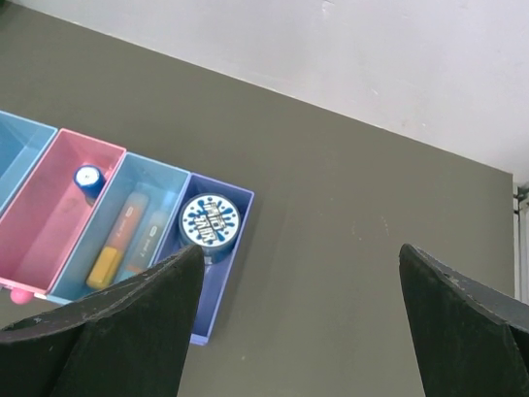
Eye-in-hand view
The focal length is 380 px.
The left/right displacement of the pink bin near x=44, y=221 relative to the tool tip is three hundred millimetres left.
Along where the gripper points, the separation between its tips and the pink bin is one hundred seventy-eight millimetres.
